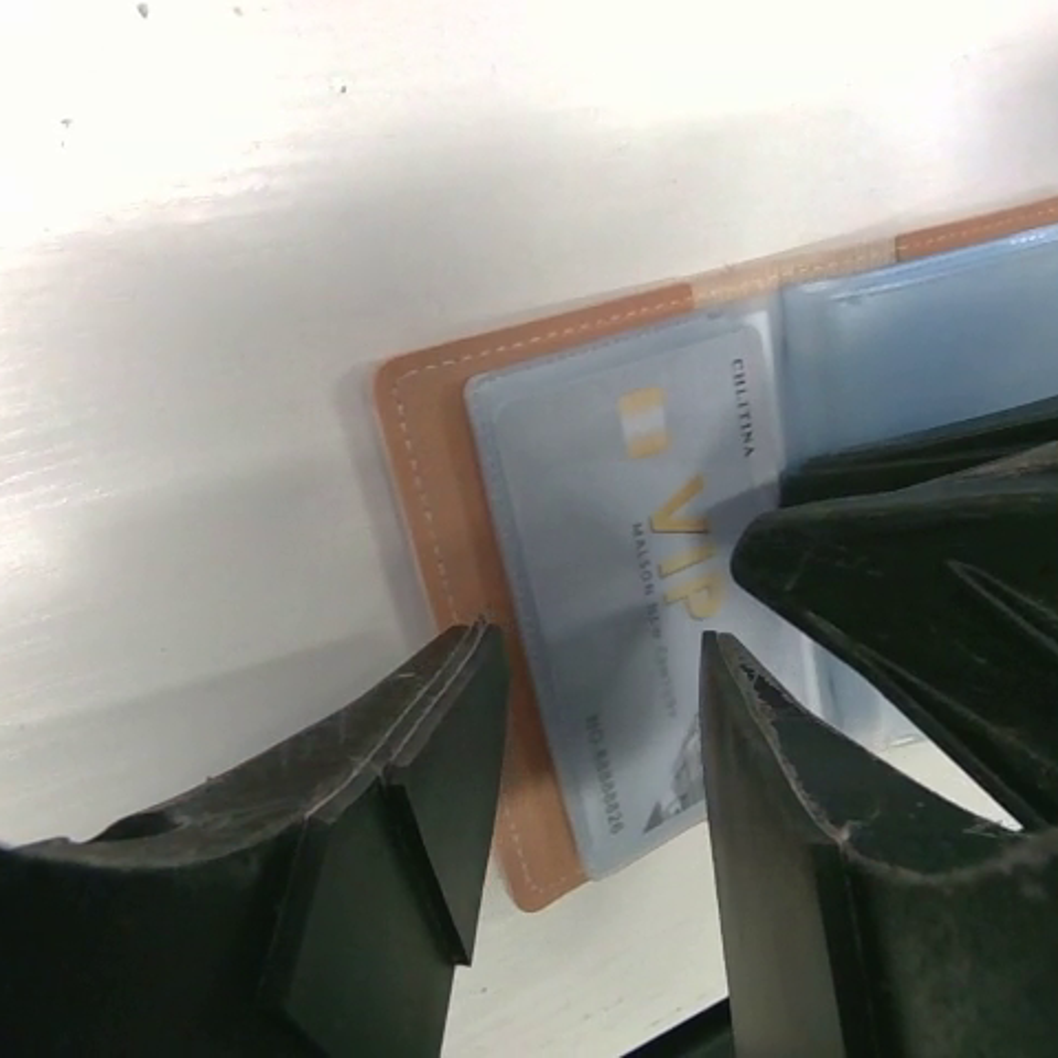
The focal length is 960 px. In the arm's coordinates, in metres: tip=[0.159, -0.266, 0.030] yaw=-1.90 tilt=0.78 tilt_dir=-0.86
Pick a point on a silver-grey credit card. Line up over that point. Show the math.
Silver-grey credit card: pixel (631, 439)
Spot straight below the gripper: (552, 612)
Offset right in the picture ≈ 0.014 m
Offset up in the picture ≈ 0.029 m
Picture right, in the arm's axes = (cos(yaw), sin(yaw)) = (cos(-1.90), sin(-1.90)) = (-0.323, -0.946)
Picture up, in the arm's axes = (-sin(yaw), cos(yaw)) = (0.946, -0.323)
Move = offset right · picture right + offset up · picture up = 0.014 · (-0.323, -0.946) + 0.029 · (0.946, -0.323) = (0.023, -0.023) m
Goal = tip + move = (0.159, -0.266) + (0.023, -0.023) = (0.182, -0.289) m
Distance to move = √(0.023² + (-0.023)²) = 0.033 m
Lined up before the move (within 0.02 m)? 0.033 ≥ 0.02, so no
